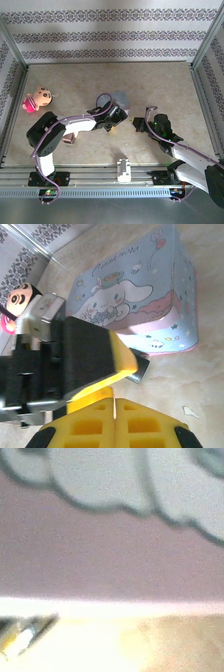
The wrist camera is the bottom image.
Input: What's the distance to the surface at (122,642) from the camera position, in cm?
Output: 15 centimetres
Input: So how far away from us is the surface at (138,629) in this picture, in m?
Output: 0.16 metres
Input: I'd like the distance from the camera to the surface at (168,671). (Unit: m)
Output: 0.18 metres
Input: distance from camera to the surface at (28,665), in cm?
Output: 12 centimetres
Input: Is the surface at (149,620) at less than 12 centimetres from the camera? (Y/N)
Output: N
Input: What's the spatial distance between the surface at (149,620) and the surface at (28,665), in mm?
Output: 62 millimetres
